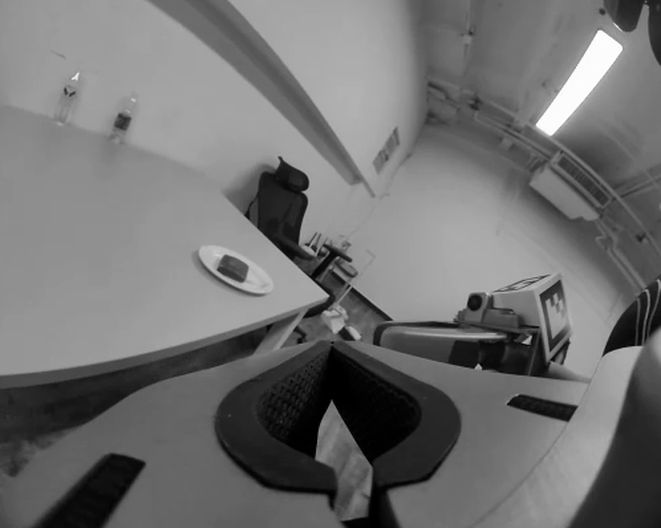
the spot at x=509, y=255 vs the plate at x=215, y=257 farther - the spot at x=509, y=255
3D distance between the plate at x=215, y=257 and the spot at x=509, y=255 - 329.5cm
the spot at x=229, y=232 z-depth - 54.7cm
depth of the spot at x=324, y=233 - 263.3cm
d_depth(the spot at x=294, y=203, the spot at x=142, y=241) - 116.0cm
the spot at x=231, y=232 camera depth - 55.7cm
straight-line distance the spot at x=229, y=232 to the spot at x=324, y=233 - 212.0cm
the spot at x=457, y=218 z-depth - 250.7cm
